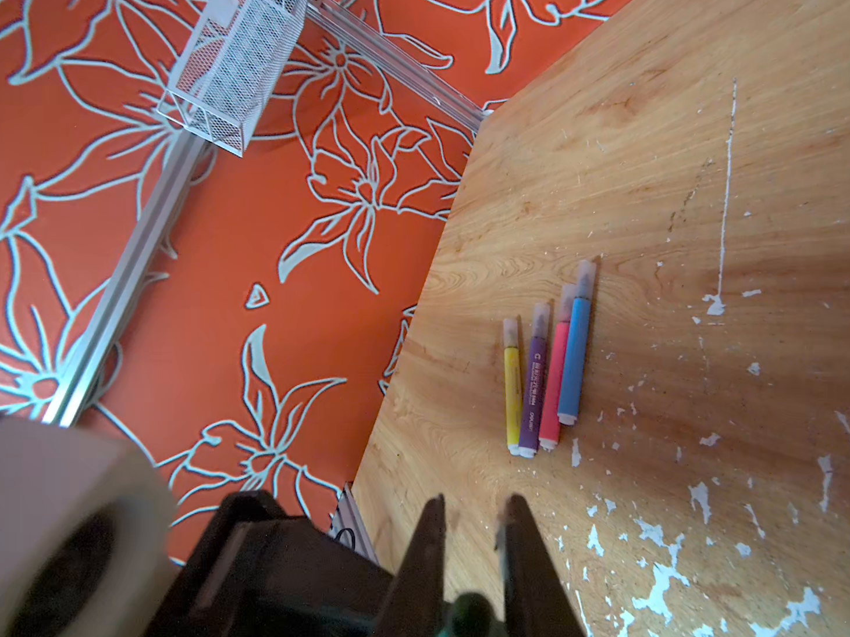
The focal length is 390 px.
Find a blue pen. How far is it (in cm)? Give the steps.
Pixel: (587, 269)
Edges: (566, 425), (587, 260)
Size in pixels = √((587 - 566)² + (425 - 260)²) = 166 px
Physical size ≈ 13.6 cm
Distance from the camera = focal length × physical size / size in pixels = 390 × 13.6 / 166 = 32.0 cm
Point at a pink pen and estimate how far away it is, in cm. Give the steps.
Pixel: (548, 424)
Edges: (547, 450), (566, 284)
Size in pixels = √((566 - 547)² + (450 - 284)²) = 167 px
Physical size ≈ 13.6 cm
Distance from the camera = focal length × physical size / size in pixels = 390 × 13.6 / 167 = 31.8 cm
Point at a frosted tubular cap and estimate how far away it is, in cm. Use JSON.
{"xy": [509, 322], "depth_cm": 42.4}
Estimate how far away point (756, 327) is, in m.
0.22
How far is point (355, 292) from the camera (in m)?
0.74
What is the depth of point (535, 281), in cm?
43.2
